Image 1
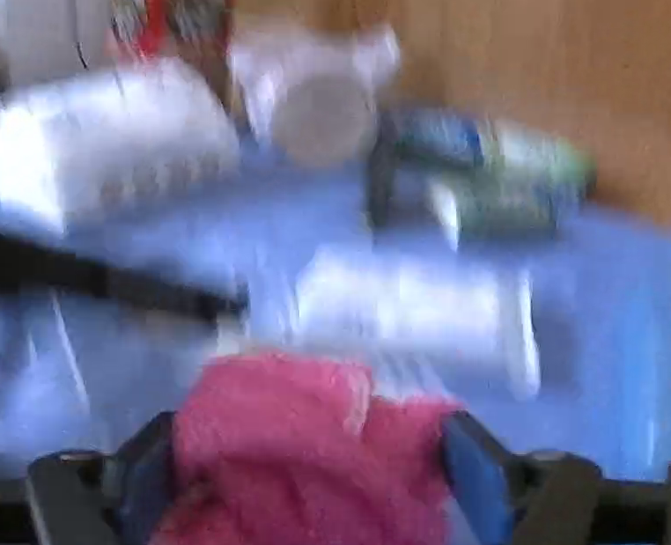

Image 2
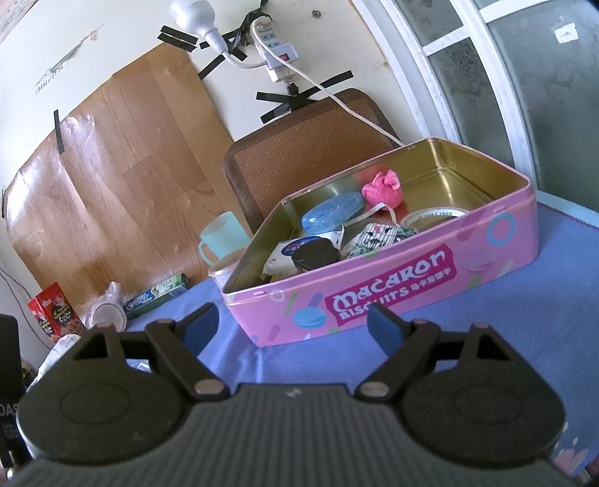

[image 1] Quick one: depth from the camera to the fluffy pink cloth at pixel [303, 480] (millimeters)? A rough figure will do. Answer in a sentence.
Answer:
Its depth is about 115 millimetres.
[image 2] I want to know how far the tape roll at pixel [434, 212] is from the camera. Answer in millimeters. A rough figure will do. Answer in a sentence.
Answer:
Its depth is about 309 millimetres.
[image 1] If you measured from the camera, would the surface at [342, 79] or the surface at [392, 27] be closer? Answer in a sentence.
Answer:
The surface at [342, 79] is closest.
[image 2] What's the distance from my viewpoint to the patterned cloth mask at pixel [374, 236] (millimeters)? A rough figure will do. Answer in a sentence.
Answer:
It's about 258 millimetres away.
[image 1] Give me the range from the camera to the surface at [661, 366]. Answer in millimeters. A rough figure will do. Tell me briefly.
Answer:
241 millimetres or so.
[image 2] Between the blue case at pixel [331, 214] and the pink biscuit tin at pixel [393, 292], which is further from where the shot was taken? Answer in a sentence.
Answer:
It would be the blue case.
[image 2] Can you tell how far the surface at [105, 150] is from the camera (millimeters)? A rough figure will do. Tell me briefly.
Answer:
Around 533 millimetres.
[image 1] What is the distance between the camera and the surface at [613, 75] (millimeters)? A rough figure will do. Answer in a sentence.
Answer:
It's roughly 485 millimetres from the lens.
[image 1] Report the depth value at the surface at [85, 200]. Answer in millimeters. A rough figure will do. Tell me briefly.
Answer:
378 millimetres.
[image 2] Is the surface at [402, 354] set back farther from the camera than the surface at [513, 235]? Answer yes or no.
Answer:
no
